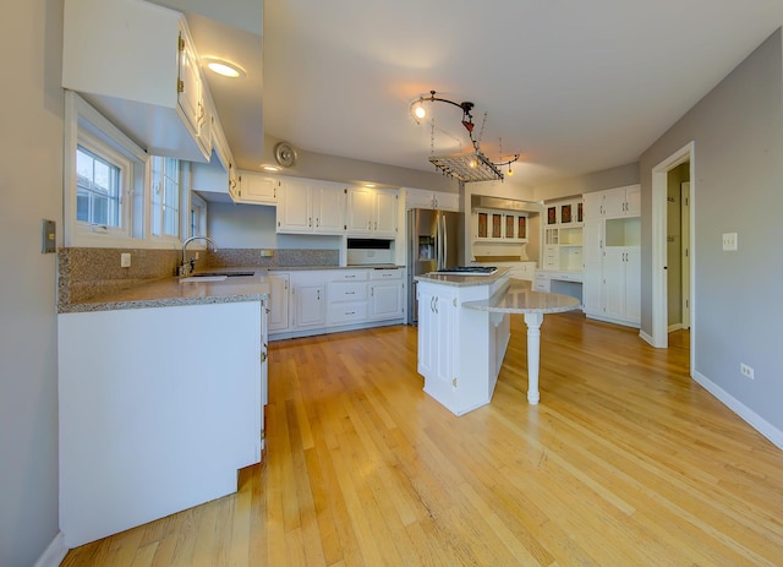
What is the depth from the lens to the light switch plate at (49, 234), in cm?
102.1
